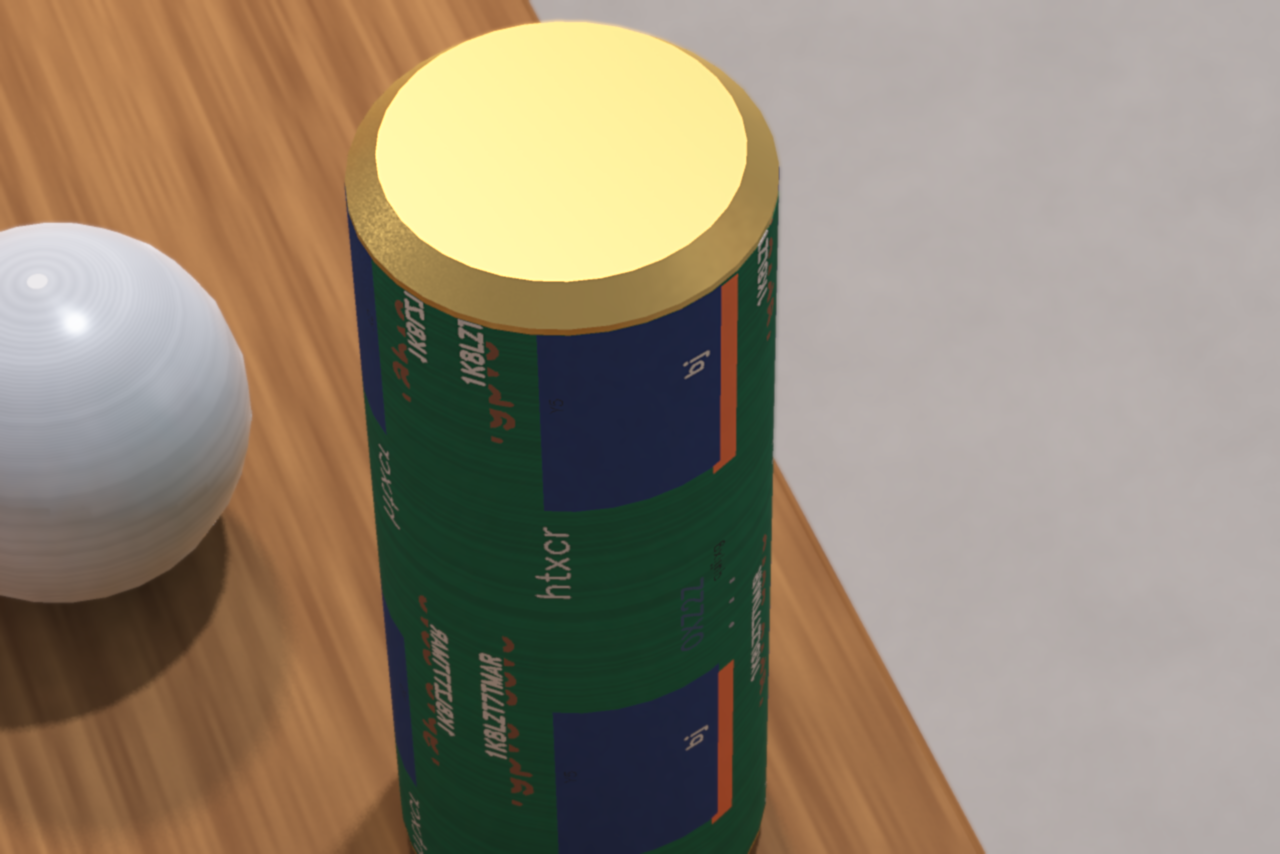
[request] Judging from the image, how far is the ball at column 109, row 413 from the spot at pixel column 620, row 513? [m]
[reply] approximately 0.107 meters
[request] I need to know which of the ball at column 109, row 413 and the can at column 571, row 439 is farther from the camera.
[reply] the ball
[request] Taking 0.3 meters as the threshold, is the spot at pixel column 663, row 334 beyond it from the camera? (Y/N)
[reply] Y
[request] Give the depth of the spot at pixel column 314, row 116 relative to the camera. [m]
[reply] approximately 0.685 meters
